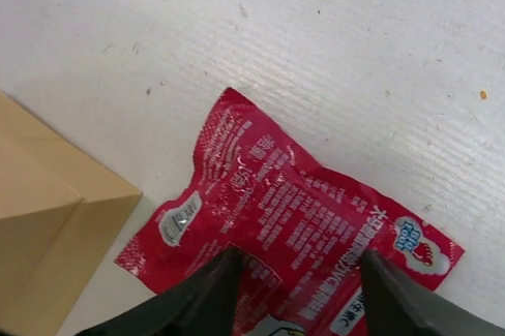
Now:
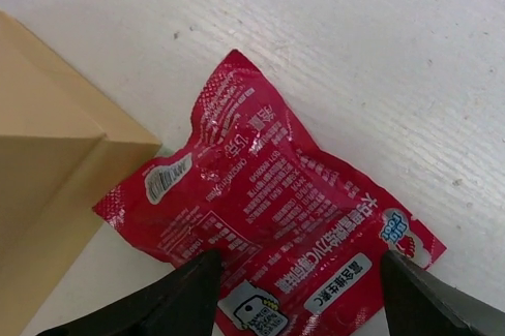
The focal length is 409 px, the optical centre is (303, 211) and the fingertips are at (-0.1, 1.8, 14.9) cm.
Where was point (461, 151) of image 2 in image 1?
[427, 177]
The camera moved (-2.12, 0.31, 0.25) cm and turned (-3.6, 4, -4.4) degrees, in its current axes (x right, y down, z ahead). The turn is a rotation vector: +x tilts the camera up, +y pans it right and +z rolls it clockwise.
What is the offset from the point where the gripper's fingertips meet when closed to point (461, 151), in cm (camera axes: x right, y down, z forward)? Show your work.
Match in image 1: (427, 177)
Lens distortion: small
Corrected for the turn = (427, 177) rotated by (3.6, -4, 4.4) degrees = (400, 160)
Disparity in x = 400 − 461 = -61 px
Pixels from centre = 400 − 303 = 97 px
Depth = (focal length × move right − pixels from centre × move ahead) ÷ disparity = (409 × (-2.12) − 97 × 0.25) ÷ (-61) = (-867.08 − 24.25) ÷ (-61) = -891.33 ÷ (-61) = 14.6 cm
Right of the camera = (x − centre x) × depth ÷ focal length = (461 − 303) × 14.6 ÷ 409 = 5.6 cm
Down from the camera = (y − centre y) × depth ÷ focal length = (151 − 211) × 14.6 ÷ 409 = -2.1 cm
Offset = (right, down, depth) − fingertips = (5.6, -2.1, 14.6) − (-0.1, 1.8, 14.9) = (5.7, -3.9, -0.3) cm
Is that point where the fingertips would close? no
